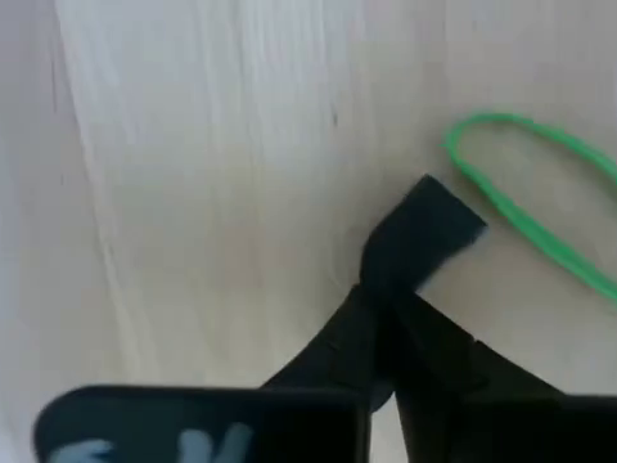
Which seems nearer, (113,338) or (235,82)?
(235,82)

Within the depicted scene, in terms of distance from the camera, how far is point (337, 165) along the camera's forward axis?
9.5cm

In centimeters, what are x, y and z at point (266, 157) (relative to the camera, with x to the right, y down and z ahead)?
(-1.0, -1.7, 9.7)

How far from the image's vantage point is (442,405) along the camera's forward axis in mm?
62

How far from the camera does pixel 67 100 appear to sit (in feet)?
0.337

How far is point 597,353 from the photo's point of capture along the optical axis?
0.094 meters

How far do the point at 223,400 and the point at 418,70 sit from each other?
3.02 inches

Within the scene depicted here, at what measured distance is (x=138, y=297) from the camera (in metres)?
0.113

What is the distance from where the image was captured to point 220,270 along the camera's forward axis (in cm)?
10.7

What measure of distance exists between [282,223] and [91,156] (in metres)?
0.050

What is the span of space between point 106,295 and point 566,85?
0.399ft

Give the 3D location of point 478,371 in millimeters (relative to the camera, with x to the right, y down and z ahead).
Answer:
(26, 21, 62)

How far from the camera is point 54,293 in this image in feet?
0.385

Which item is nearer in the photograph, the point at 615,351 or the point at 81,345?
the point at 615,351

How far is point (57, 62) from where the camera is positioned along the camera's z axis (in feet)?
0.330

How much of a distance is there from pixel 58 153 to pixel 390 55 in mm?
84

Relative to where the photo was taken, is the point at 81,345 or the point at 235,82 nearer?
the point at 235,82

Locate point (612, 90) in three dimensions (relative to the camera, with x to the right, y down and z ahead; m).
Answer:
(0.062, -0.029, 0.081)

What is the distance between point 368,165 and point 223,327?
2.23 inches

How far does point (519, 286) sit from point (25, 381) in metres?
0.142

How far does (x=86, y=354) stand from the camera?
12.1cm
